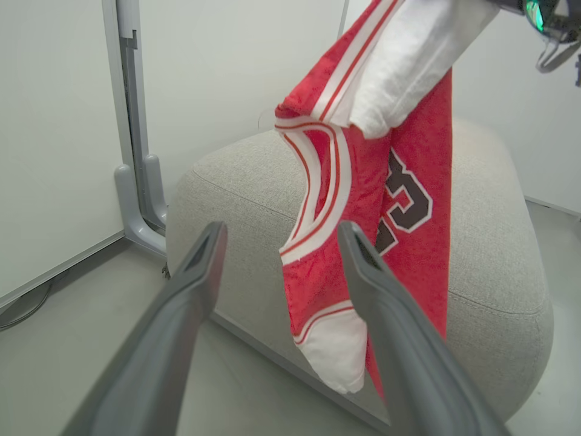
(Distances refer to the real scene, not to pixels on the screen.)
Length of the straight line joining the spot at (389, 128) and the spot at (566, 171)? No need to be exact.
138 cm.

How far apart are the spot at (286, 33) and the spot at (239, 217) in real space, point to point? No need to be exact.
84 cm.

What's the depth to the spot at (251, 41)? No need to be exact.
84 cm.

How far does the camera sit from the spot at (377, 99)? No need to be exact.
20 cm.

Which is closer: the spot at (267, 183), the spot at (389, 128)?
The spot at (389, 128).

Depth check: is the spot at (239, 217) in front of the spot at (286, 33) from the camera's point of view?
Yes.

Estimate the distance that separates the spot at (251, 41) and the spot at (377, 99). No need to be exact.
79 cm.

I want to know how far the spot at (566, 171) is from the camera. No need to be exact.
113 cm.

